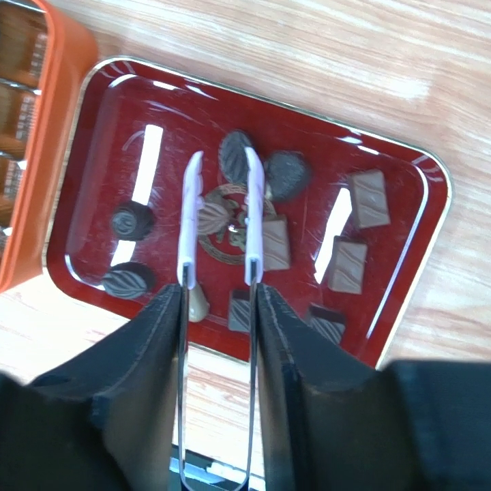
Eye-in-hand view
To put the chocolate at pixel (347, 264) dead centre, is aiming the camera a bit more to the right the correct fix?
yes
If I tell the robot to shift its gripper rightward in the camera frame, will that help it reach the chocolate at pixel (347, 264)?
yes
